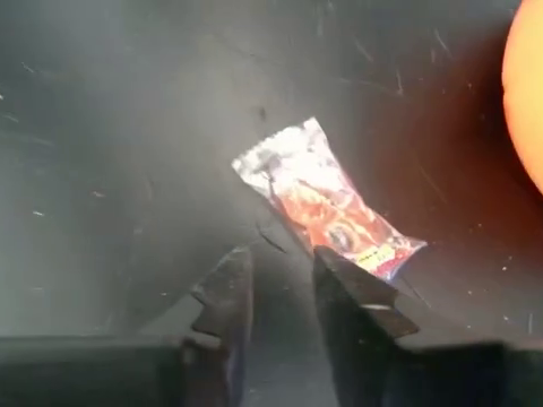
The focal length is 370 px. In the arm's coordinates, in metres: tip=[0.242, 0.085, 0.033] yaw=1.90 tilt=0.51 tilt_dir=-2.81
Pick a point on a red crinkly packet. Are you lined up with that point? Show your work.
Red crinkly packet: at (324, 215)
Spot straight below the gripper: (275, 261)
Gap right in the image: about 0.020 m
Gap up in the image: about 0.019 m
Image right, in the arm's axes = (cos(yaw), sin(yaw)) = (cos(1.90), sin(1.90)) = (-0.323, 0.946)
Image up, in the arm's axes = (-sin(yaw), cos(yaw)) = (-0.946, -0.323)
Move = gap right * image right + gap up * image up = 0.020 * (-0.323, 0.946) + 0.019 * (-0.946, -0.323) = (-0.024, 0.013) m
Goal = tip + move = (0.242, 0.085) + (-0.024, 0.013) = (0.218, 0.098) m
Length of the move = sqrt((-0.024)^2 + 0.013^2) = 0.027 m
Lined up (within 0.02 m)? 0.027 >= 0.02, so no
